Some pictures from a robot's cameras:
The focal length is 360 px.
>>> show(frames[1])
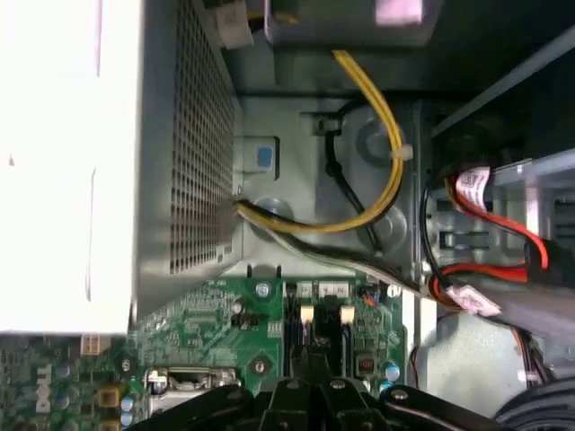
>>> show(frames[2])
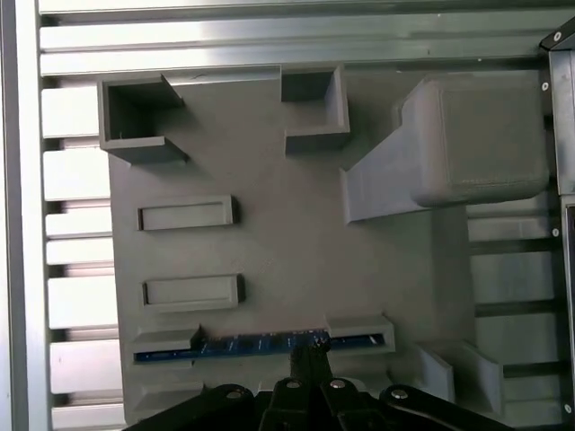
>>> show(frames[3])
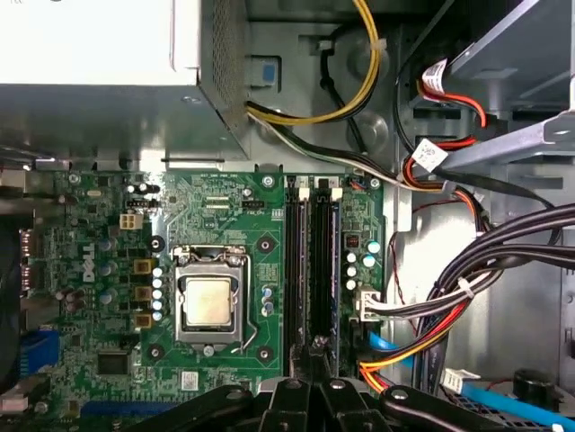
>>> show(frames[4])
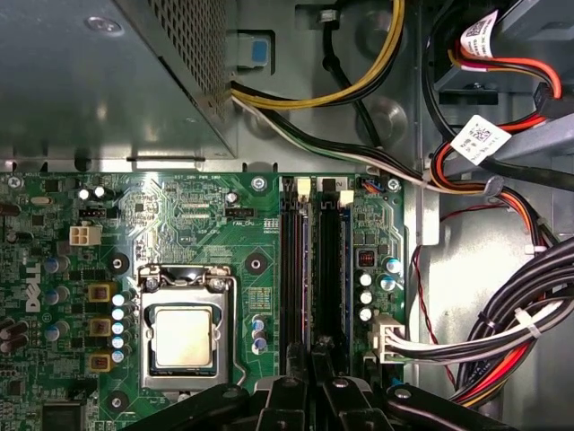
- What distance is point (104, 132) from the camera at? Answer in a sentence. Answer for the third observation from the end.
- By my estimate, point (104, 132) is 0.176 metres from the camera.
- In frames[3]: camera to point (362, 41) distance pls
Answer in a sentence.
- The depth of point (362, 41) is 0.252 metres.
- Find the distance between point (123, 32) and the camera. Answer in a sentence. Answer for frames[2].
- Relative to the camera, point (123, 32) sits at a depth of 0.223 metres.
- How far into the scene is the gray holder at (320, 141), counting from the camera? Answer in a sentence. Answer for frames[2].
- Measured from the camera, the gray holder at (320, 141) is 0.192 metres away.
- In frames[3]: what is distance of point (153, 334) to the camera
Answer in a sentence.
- Measured from the camera, point (153, 334) is 0.245 metres away.
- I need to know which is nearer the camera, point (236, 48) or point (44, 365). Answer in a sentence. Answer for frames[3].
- Point (236, 48) and point (44, 365) differ in depth, and the closer of them is point (236, 48).
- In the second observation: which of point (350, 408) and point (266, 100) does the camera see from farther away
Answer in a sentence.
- As for point (350, 408) and point (266, 100), the farther away is point (266, 100).
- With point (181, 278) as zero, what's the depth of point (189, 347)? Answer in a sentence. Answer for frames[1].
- Depth-wise, point (189, 347) exceeds point (181, 278) by 0.113 metres.
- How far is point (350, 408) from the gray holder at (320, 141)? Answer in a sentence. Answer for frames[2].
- The straight-line distance between point (350, 408) and the gray holder at (320, 141) is 0.134 metres.
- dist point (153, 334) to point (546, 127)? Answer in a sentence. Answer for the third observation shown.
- The distance of point (153, 334) from point (546, 127) is about 0.245 metres.
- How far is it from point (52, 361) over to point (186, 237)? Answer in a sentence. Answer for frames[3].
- Measured point to point, point (52, 361) and point (186, 237) are 0.124 metres apart.
